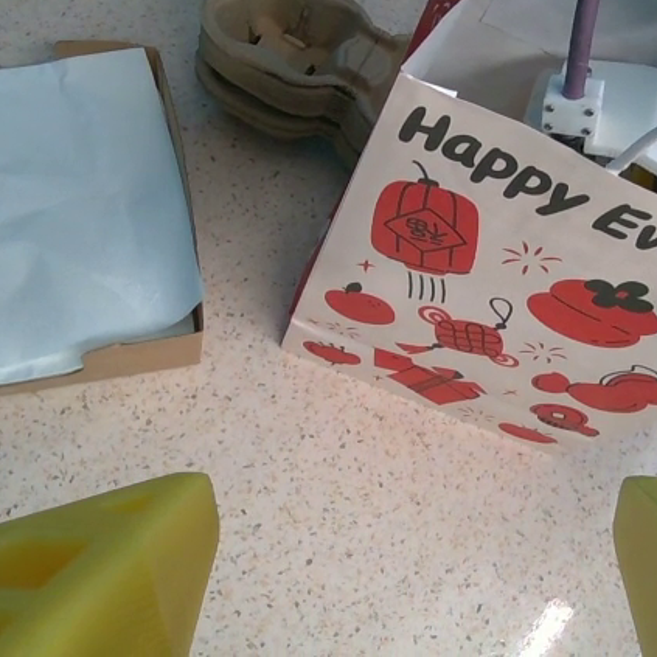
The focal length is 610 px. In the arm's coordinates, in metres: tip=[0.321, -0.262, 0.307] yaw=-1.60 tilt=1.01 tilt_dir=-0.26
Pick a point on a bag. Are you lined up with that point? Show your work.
Bag: pixel (578, 298)
Where the gripper would land if lowered vertically: (235, 579)
Gap right in the image: about 0.104 m
Gap up in the image: about 0.099 m
Image right, in the arm's axes = (cos(yaw), sin(yaw)) = (cos(-1.60), sin(-1.60)) = (-0.029, -1.000)
Image up, in the arm's axes = (-sin(yaw), cos(yaw)) = (1.000, -0.029)
Move = gap right * image right + gap up * image up = 0.104 * (-0.029, -1.000) + 0.099 * (1.000, -0.029) = (0.096, -0.107) m
Target = tip + move = (0.321, -0.262) + (0.096, -0.107) = (0.417, -0.369) m
Length of the move = sqrt(0.096^2 + (-0.107)^2) = 0.144 m
Lined up (within 0.02 m)? 0.144 >= 0.02, so no
